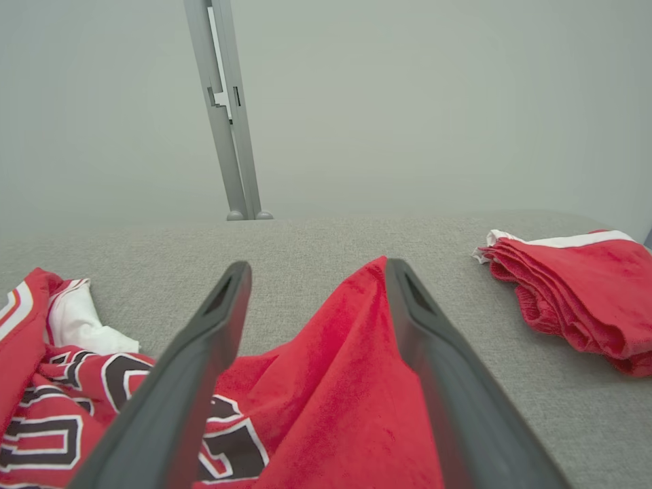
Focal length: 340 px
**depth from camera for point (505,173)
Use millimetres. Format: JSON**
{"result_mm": 732}

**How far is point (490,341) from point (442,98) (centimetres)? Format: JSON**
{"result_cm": 54.0}

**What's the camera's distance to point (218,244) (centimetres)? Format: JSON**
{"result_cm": 37.9}

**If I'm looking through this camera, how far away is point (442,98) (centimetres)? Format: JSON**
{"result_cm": 64.9}

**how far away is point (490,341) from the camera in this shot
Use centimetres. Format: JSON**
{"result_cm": 24.9}

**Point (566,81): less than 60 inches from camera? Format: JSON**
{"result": true}

